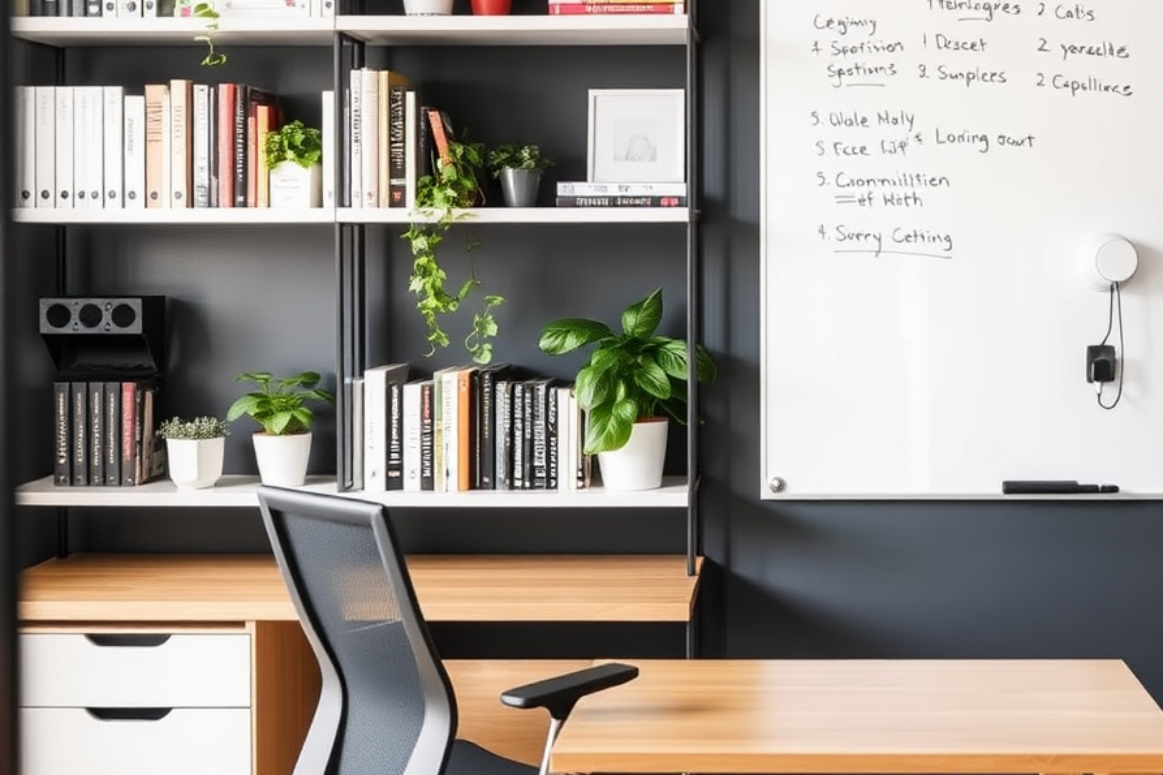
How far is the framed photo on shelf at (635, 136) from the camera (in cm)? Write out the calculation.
Edge pixels: (587, 136), (685, 136)
Actual span ≈ 21.2 cm
Span in the image = 685 - 587 = 98 px
Focal length ≈ 1730 px
Distance = focal length · actual span / span in the image = 1730 · 21.2 / 98 = 374.2 cm
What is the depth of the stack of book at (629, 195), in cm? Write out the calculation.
Edge pixels: (555, 194), (686, 195)
Actual span ≈ 27.1 cm
Span in the image = √((686 - 555)² + (195 - 194)²) = 131 px
Distance = focal length · actual span / span in the image = 1730 · 27.1 / 131 = 357.9 cm
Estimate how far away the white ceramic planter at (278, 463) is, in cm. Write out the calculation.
Edge pixels: (252, 444), (312, 444)
Actual span ≈ 12.7 cm
Span in the image = 312 - 252 = 60 px
Distance = focal length · actual span / span in the image = 1730 · 12.7 / 60 = 366.2 cm
